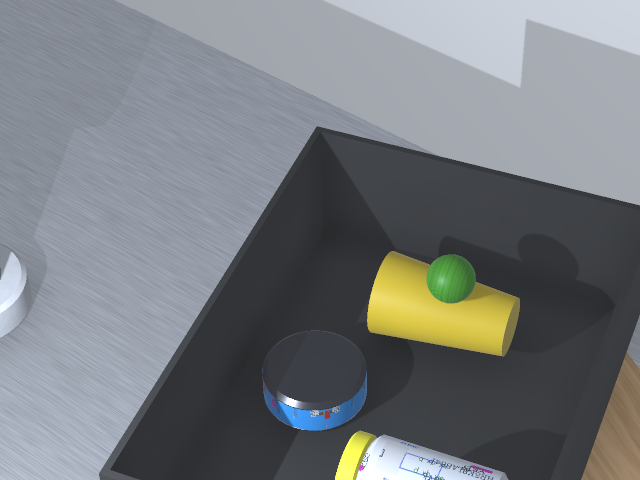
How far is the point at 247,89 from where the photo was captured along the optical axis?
5.161 feet

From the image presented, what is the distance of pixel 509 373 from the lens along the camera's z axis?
1.29m

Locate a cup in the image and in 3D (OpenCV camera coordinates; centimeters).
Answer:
(434,318), at (9.4, 6.4, 126.8)

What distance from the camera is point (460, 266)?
1237 mm

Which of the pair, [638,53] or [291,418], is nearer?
[291,418]

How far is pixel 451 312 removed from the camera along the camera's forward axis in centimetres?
126.4

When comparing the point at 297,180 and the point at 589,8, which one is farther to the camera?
the point at 589,8

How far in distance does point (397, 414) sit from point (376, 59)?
0.71 metres

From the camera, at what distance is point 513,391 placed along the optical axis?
1.28 metres

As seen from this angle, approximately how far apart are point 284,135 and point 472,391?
1.212ft

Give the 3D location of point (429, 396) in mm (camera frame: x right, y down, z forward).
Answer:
(90, 129, 1275)

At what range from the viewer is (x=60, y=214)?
1448 millimetres

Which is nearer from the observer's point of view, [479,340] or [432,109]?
[479,340]

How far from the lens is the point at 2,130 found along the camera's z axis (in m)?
1.54

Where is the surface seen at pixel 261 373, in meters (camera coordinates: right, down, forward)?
(-0.049, 0.112, 1.297)

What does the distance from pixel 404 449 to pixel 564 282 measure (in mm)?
302

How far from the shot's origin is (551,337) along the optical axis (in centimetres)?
131.7

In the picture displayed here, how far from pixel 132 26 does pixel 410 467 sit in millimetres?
730
